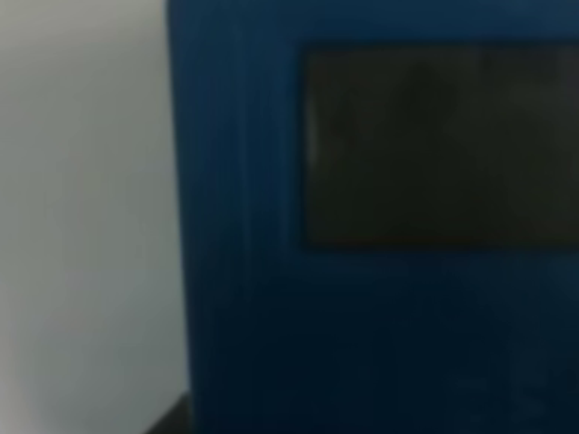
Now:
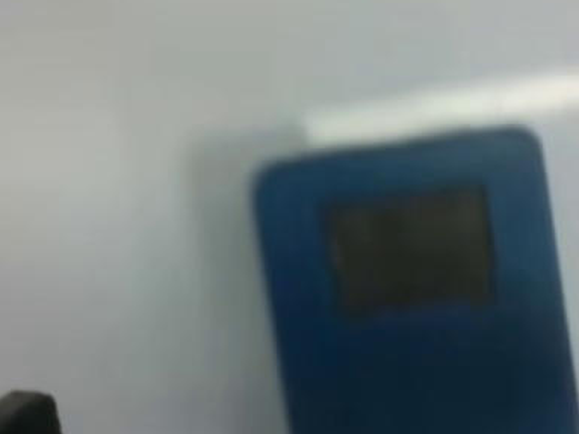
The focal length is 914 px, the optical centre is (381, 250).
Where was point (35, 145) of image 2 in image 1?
out of view
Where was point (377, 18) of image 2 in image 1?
out of view
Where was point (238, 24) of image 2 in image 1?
out of view
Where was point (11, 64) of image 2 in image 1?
out of view
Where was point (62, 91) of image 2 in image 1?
out of view
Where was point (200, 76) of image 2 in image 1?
out of view
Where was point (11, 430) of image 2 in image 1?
on the gripper
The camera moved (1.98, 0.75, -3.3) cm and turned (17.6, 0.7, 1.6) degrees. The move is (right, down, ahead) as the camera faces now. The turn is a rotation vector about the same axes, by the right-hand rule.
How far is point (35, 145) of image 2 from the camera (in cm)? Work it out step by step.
In image 1: out of view, so can't triangulate
Depth by eye ≈ 23.0 cm
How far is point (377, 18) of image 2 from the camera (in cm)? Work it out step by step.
In image 1: out of view, so can't triangulate
Depth by eye ≈ 23.4 cm
